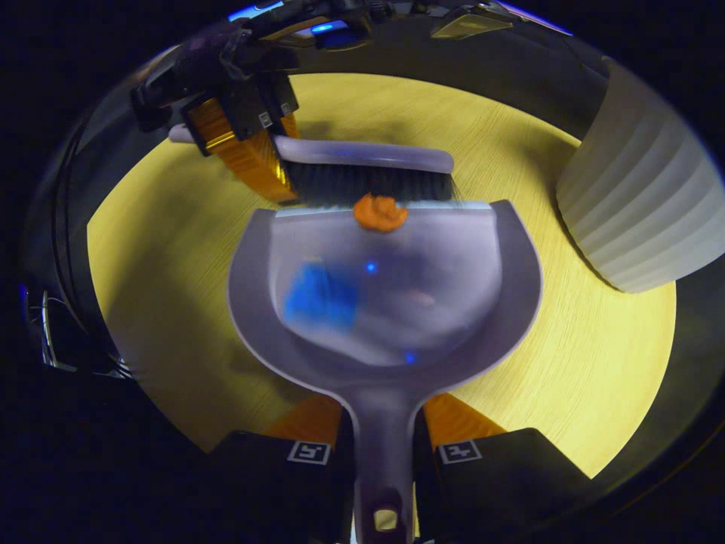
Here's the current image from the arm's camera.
1. How far is the small broom at <365, 170> from me, looking through this camera? Answer in inches. Write numbers in words.
seven inches
2. How far is the point at <258, 326> from me, looking through this camera? Answer in inches. Write numbers in words.
six inches
3. How far is the point at <208, 376> from me, looking through this camera? Answer in inches. Write numbers in words.
seven inches
4. How far is the point at <489, 127> from me, looking through this camera? Answer in inches. Write numbers in words.
ten inches
